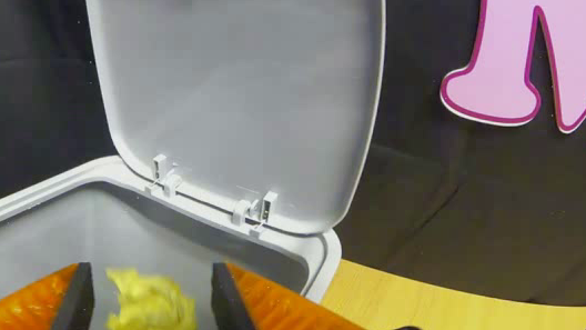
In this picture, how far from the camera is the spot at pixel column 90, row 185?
About 23.1 cm from the camera.
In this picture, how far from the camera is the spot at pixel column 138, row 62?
About 19.9 cm from the camera.
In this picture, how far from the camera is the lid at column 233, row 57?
About 17.8 cm from the camera.
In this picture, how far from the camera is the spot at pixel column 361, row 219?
About 49.0 cm from the camera.
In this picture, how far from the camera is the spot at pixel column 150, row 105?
About 21.5 cm from the camera.
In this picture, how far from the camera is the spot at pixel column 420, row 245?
About 47.0 cm from the camera.
